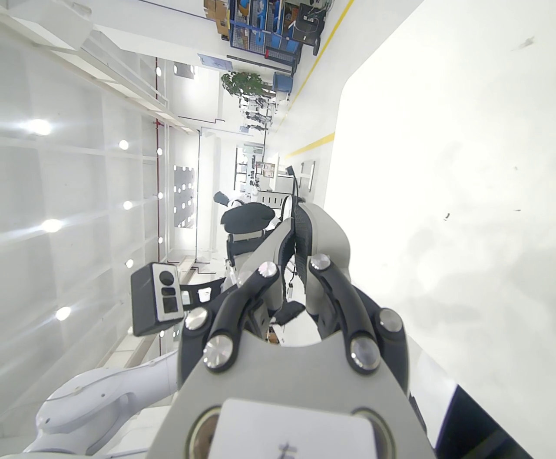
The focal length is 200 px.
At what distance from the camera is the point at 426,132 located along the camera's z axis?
0.326 m

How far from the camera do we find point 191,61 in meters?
4.490

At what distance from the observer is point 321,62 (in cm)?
293.3

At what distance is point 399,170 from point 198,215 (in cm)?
773.9

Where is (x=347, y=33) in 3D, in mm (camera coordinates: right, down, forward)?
(593, -2048, 2190)

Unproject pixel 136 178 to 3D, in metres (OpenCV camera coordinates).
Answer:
(-4.723, -1.066, 5.775)

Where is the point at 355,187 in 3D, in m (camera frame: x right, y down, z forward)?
(0.166, -0.075, 0.534)

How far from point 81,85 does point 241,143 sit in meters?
3.951

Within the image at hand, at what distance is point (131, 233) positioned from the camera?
5640 mm

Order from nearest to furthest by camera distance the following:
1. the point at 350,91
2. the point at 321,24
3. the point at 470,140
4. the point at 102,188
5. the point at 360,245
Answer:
the point at 470,140 < the point at 360,245 < the point at 350,91 < the point at 321,24 < the point at 102,188

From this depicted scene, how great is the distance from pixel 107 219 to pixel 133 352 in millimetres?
3468

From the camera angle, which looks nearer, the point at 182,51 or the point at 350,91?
the point at 350,91

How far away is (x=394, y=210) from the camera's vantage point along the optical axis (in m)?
0.384

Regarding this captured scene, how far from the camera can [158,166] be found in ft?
22.037

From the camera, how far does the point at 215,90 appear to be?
6.629 meters

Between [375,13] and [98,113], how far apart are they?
608.1 cm

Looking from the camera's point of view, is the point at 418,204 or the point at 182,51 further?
the point at 182,51

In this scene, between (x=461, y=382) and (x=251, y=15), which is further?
(x=251, y=15)

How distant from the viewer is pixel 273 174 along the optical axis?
10.301 feet

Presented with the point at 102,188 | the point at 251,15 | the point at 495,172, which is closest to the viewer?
the point at 495,172

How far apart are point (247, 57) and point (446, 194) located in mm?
5399

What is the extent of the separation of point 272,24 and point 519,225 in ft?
16.742

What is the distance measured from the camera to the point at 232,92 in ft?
17.231
